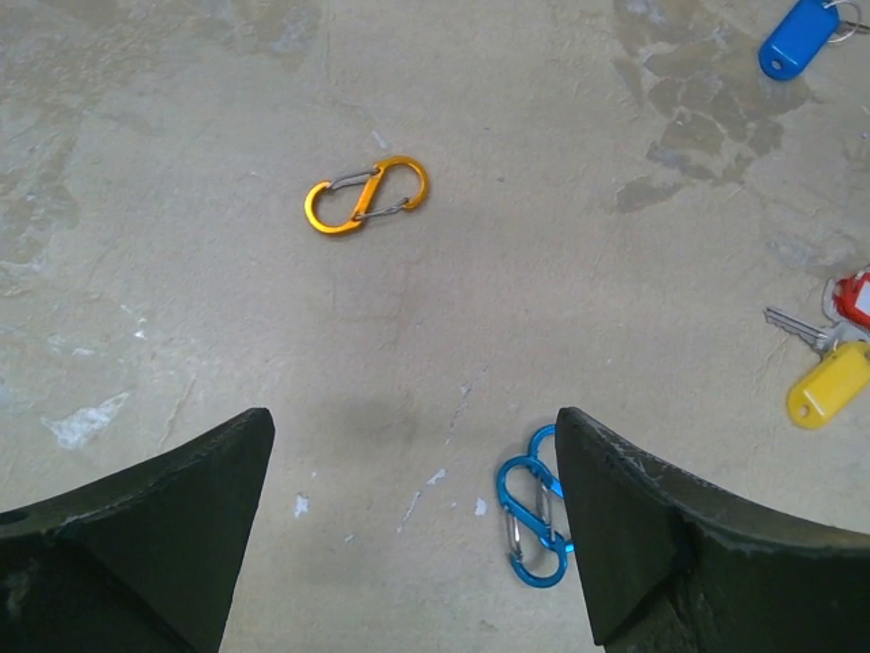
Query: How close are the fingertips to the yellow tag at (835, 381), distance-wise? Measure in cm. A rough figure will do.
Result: 20 cm
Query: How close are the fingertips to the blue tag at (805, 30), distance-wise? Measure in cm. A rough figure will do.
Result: 26 cm
